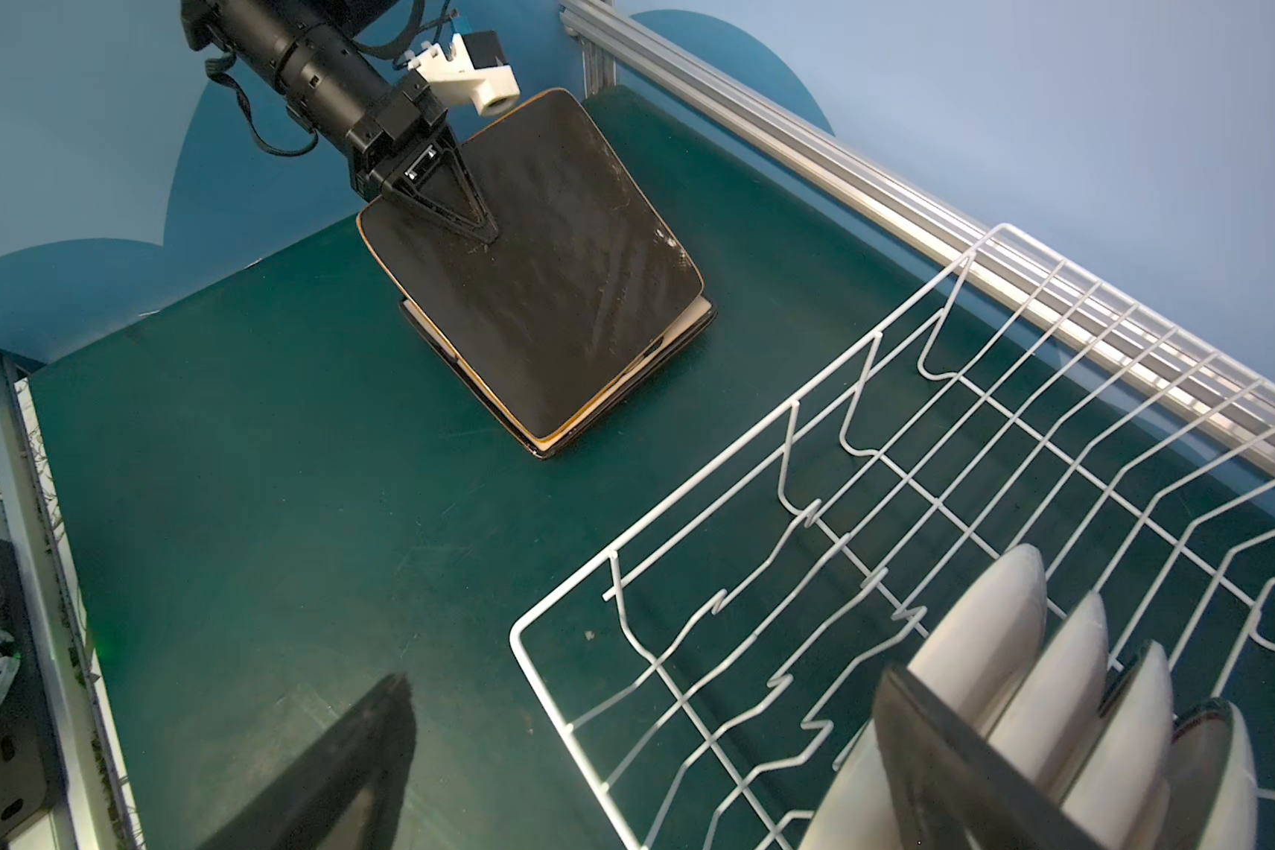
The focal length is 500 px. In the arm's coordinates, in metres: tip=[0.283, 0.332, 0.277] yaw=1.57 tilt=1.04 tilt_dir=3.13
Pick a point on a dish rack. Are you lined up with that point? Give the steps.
Dish rack: pixel (989, 430)
Spot straight below the gripper: (622, 735)
Gap right in the image ~ 0.303 m
Gap up in the image ~ 0.197 m
Image right, in the arm's axes = (cos(yaw), sin(yaw)) = (cos(1.57), sin(1.57)) = (0.001, 1.000)
Image up, in the arm's axes = (-sin(yaw), cos(yaw)) = (-1.000, 0.001)
Move = gap right * image right + gap up * image up = 0.303 * (0.001, 1.000) + 0.197 * (-1.000, 0.001) = (-0.197, 0.303) m
New position = tip + move = (0.283, 0.332) + (-0.197, 0.303) = (0.086, 0.635) m
Length of the move = sqrt((-0.197)**2 + 0.303**2) = 0.361 m
Lined up (within 0.02 m)? 0.361 >= 0.02, so no
